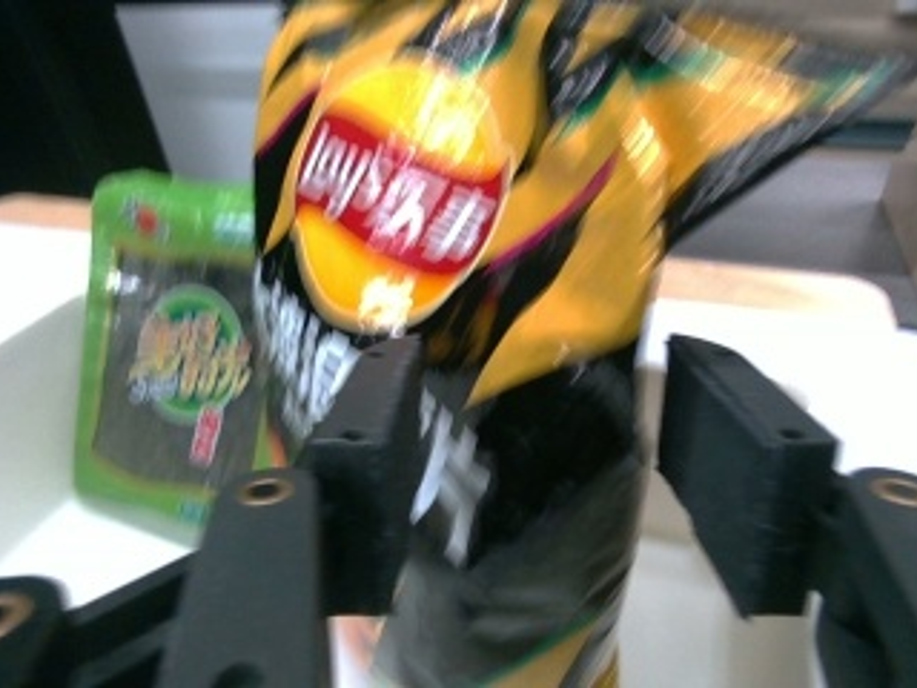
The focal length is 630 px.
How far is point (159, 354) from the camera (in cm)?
24.2
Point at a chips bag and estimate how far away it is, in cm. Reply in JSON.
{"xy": [428, 202], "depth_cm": 9.9}
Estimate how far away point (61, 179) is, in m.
1.422
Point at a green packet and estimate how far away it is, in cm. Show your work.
Position in the image: (176, 356)
Edge pixels: (167, 534), (189, 185)
Span in pixels = √((189 − 167)² + (534 − 185)²) = 350 px
Actual span ≈ 13.9 cm
Depth = focal length × actual span / span in pixels = 630 × 13.9 / 350 = 25.0 cm
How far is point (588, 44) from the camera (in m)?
0.091
